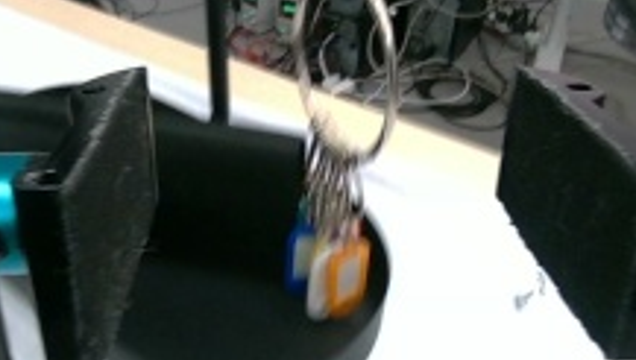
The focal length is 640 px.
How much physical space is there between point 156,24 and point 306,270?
73.00 inches

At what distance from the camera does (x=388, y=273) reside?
1.040 feet

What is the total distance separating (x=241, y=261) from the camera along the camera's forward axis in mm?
340

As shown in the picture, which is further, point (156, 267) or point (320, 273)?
point (156, 267)

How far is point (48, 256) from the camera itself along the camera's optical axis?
0.253 ft

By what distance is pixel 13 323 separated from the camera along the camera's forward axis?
31.9cm

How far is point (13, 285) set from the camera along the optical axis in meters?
0.329

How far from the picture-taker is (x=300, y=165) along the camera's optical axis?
29.4cm

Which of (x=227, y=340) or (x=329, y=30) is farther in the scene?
(x=329, y=30)

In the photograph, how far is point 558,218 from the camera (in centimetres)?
9.9

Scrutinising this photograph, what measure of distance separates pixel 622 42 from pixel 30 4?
78.9 centimetres

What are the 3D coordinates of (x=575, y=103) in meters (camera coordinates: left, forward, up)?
(-0.038, 0.096, 0.011)

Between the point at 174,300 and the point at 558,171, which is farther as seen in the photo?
the point at 174,300

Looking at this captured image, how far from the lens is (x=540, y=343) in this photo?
33.0 cm

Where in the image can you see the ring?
[347,62]

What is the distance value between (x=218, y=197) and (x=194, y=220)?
0.023 m

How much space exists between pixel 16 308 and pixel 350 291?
174mm

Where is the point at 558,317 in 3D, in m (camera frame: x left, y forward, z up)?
(-0.124, 0.343, -0.071)
